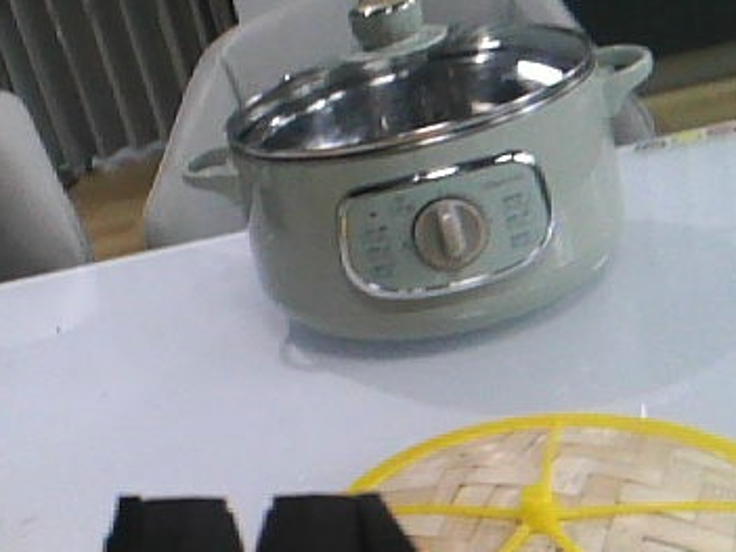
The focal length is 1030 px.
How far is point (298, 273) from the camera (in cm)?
63.5
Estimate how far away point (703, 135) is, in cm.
83.7
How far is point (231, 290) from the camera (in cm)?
80.3
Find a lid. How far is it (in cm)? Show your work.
Location: (420, 95)
Edge pixels: (232, 145), (588, 38)
Size in pixels = √((588 − 232)² + (145 − 38)²) = 372 px
True size ≈ 23.2 cm
Distance from the camera = focal length × true size / size in pixels = 1030 × 23.2 / 372 = 64.2 cm
